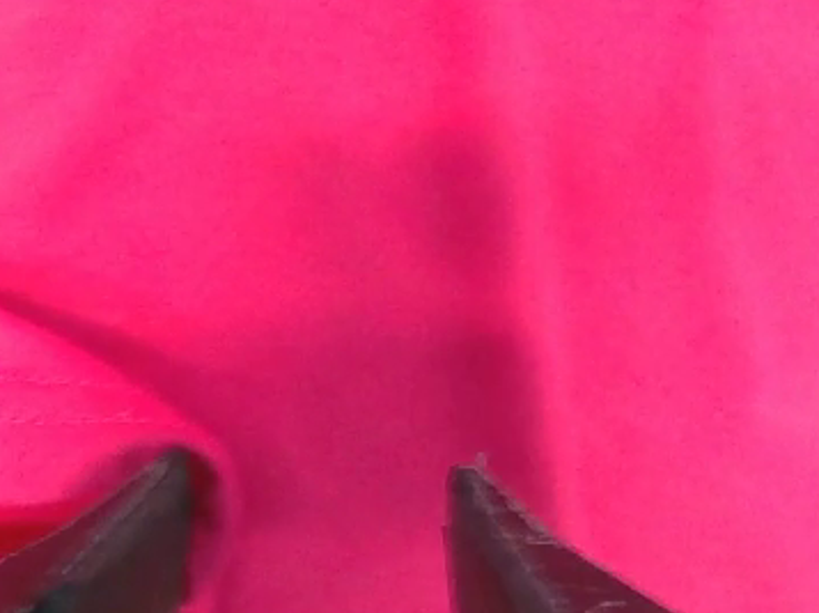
1. Quick one: depth of the cloth seen at column 338, row 157? Use a full sentence.
The distance from the camera to the cloth seen at column 338, row 157 is 17.5 centimetres.
2. Gripper pointing at the cloth seen at column 338, row 157 with under 4 centimetres of offset from its axis? Return a boolean.
True
